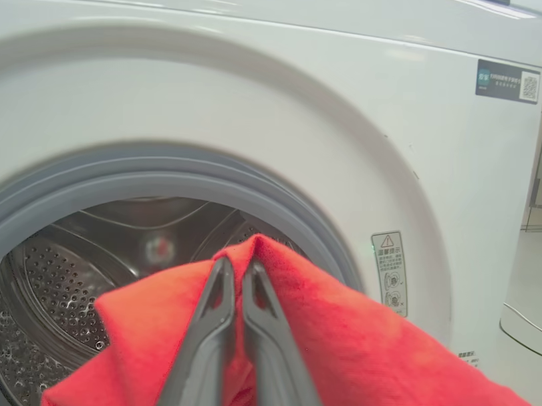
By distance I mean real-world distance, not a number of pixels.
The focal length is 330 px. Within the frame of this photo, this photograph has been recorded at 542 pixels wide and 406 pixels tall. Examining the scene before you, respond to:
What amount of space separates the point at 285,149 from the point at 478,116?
0.407ft

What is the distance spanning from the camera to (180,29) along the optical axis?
0.497 ft

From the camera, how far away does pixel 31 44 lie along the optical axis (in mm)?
133

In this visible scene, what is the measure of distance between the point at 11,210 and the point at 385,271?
227mm

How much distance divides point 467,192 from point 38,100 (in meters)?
0.25

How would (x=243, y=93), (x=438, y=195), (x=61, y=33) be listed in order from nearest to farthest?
(x=61, y=33) → (x=243, y=93) → (x=438, y=195)

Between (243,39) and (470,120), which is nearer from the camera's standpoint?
(243,39)

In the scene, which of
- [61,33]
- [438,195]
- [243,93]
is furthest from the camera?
[438,195]

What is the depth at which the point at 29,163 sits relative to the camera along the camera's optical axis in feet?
0.49

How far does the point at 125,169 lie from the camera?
6.37 inches

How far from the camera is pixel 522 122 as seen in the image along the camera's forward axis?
0.760 ft

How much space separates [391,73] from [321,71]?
0.139 feet

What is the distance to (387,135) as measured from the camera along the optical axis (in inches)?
8.05

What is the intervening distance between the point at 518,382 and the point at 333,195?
1111 mm

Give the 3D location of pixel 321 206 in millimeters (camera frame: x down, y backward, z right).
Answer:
(2, -204, 30)

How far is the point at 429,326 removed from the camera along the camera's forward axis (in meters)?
0.26

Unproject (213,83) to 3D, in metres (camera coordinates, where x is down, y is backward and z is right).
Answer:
(-0.062, -0.170, -0.030)

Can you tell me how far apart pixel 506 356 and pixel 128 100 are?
1332mm

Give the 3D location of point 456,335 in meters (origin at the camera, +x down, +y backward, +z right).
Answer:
(0.097, -0.253, 0.135)

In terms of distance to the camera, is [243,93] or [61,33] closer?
[61,33]

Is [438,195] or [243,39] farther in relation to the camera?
[438,195]

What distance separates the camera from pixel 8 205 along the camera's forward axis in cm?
14.4

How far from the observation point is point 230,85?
6.83 inches
